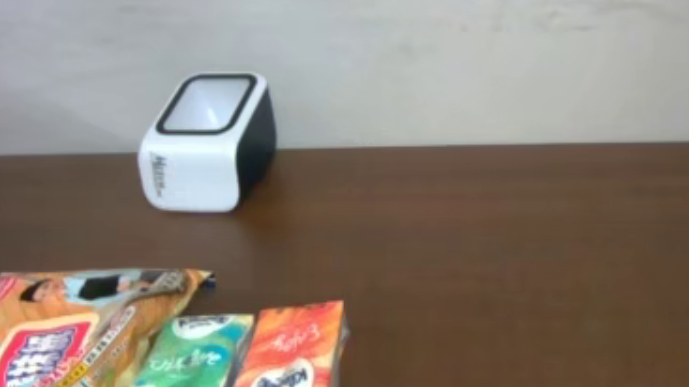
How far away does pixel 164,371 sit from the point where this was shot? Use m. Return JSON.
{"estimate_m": 0.331}
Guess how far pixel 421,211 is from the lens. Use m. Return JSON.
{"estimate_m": 0.507}
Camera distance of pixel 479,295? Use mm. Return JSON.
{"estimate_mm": 395}
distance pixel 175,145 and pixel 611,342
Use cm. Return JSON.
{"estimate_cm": 37.9}
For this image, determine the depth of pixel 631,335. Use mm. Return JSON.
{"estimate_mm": 337}
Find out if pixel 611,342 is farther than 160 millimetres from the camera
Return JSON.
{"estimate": true}
